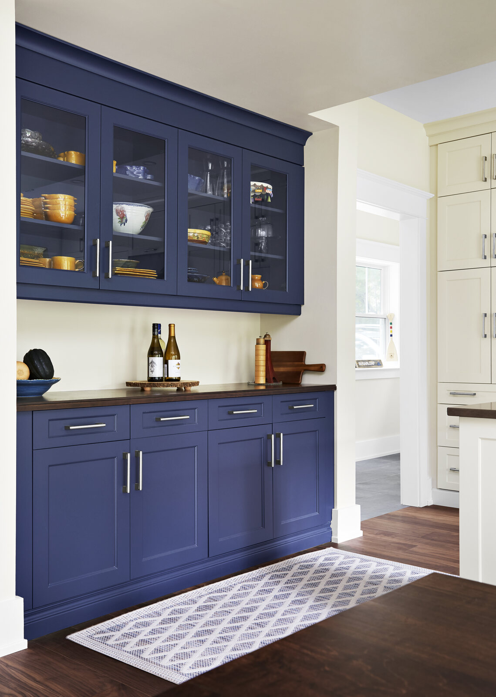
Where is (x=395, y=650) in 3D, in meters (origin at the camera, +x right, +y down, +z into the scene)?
(0.17, 0.34, 0.70)

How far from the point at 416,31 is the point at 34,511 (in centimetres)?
245

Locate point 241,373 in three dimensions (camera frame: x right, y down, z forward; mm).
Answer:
(-39, 164, 4012)

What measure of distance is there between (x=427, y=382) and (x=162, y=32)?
3.31 m

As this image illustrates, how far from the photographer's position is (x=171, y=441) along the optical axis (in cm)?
287

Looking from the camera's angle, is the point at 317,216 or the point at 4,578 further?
the point at 317,216

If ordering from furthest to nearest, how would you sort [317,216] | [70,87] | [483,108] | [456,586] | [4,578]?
[483,108] > [317,216] > [70,87] > [4,578] > [456,586]

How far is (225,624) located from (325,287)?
6.74 ft

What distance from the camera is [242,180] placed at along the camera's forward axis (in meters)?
3.52

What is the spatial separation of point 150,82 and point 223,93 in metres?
0.41

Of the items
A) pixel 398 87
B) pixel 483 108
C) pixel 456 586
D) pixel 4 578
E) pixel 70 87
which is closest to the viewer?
pixel 456 586

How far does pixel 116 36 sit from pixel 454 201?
3081mm

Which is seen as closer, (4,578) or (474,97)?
(4,578)

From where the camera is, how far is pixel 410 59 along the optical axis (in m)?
2.82

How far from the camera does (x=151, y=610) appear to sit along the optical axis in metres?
2.64

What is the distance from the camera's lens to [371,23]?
2.50 meters

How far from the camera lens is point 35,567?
236 cm

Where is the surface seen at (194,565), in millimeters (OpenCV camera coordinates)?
(-259, 1037, 2980)

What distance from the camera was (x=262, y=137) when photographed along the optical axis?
364 cm

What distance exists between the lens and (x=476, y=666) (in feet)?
2.19

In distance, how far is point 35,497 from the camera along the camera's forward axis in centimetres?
237

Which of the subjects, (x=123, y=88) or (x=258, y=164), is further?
(x=258, y=164)

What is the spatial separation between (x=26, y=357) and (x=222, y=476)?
43.9 inches
